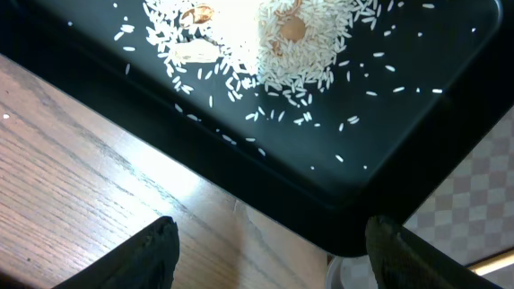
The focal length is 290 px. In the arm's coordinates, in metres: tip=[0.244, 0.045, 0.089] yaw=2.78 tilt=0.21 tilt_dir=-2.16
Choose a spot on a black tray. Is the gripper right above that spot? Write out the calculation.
Black tray: pixel (424, 126)
Where the gripper would land: (261, 141)
Offset right in the picture ≈ 0.106 m
Offset up in the picture ≈ 0.010 m
Picture right, in the arm's axes = (cos(yaw), sin(yaw)) = (cos(2.78), sin(2.78)) = (-0.935, 0.354)
Picture up, in the arm's axes = (-sin(yaw), cos(yaw)) = (-0.354, -0.935)
Move = offset right × picture right + offset up × picture up = 0.106 × (-0.935, 0.354) + 0.010 × (-0.354, -0.935) = (-0.103, 0.028) m
New position = tip + move = (0.244, 0.045) + (-0.103, 0.028) = (0.141, 0.073) m
Distance to move = √((-0.103)² + 0.028²) = 0.107 m
Lined up (within 0.02 m)? 0.107 ≥ 0.02, so no
